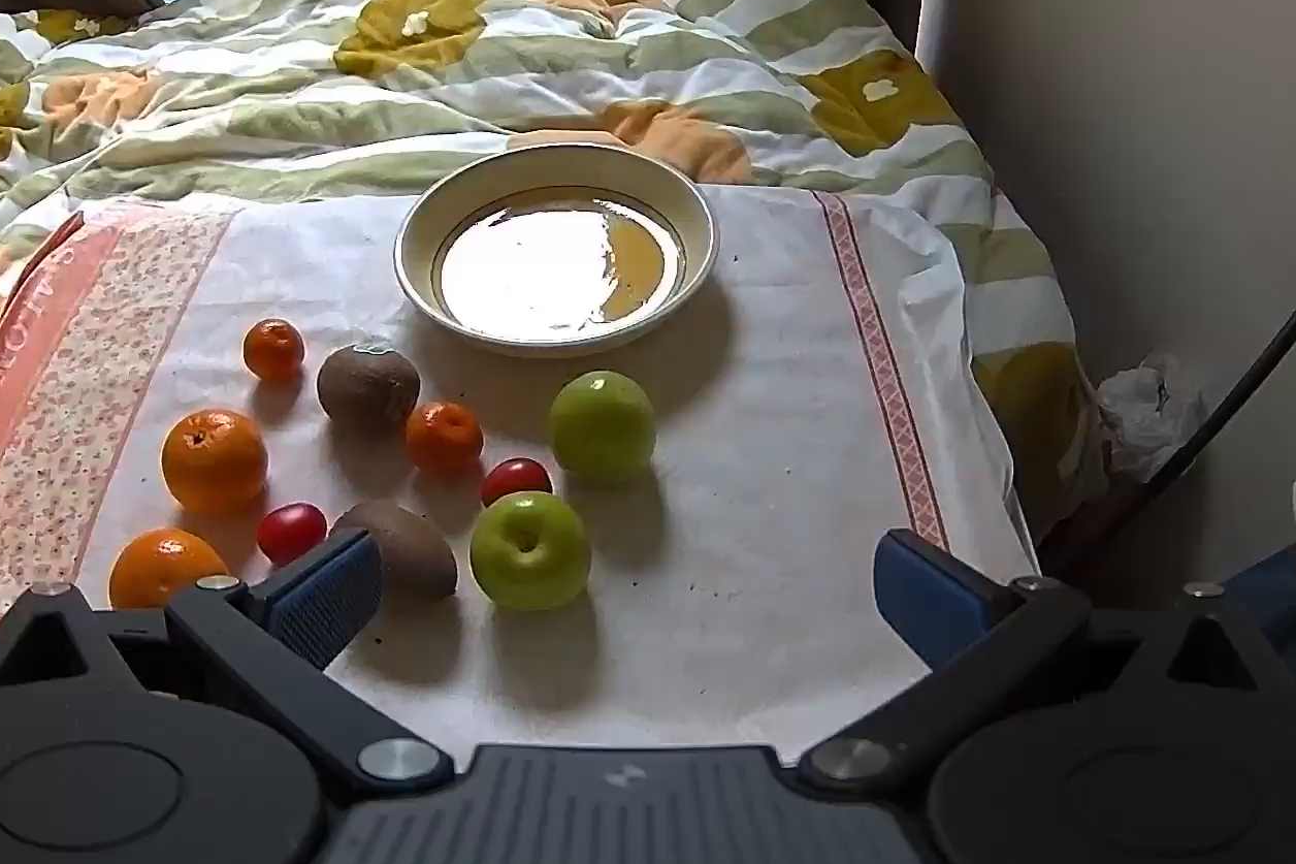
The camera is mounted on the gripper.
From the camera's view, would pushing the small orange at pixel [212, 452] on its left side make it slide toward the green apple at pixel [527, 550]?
Yes
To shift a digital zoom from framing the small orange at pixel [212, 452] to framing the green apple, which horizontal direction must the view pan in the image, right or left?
Right
